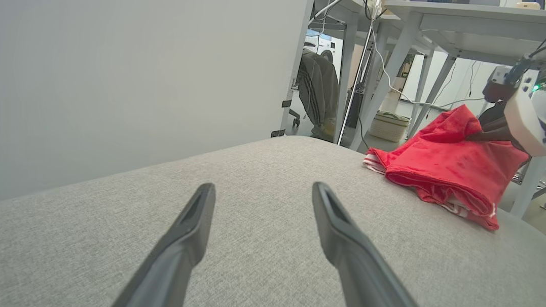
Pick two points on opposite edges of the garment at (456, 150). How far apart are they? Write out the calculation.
Physical size ≈ 13.7 cm
Opposite edges: (426, 201), (476, 118)
Apparent size = √((476 − 426)² + (201 − 118)²) = 97 px
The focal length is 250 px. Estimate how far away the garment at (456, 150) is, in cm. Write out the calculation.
Distance from the camera = focal length × physical size / apparent size = 250 × 13.7 / 97 = 35.3 cm
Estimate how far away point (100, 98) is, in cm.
41.9
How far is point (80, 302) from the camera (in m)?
0.13
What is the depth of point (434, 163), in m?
0.35
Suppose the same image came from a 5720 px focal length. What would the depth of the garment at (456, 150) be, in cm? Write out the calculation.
Distance from the camera = focal length × physical size / apparent size = 5720 × 13.7 / 97 = 807.9 cm
